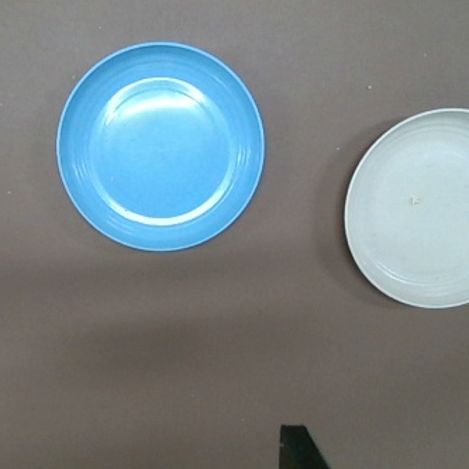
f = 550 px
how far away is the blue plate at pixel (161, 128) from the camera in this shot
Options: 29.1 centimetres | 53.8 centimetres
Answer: 53.8 centimetres
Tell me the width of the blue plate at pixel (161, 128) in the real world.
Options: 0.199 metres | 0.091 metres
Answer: 0.199 metres
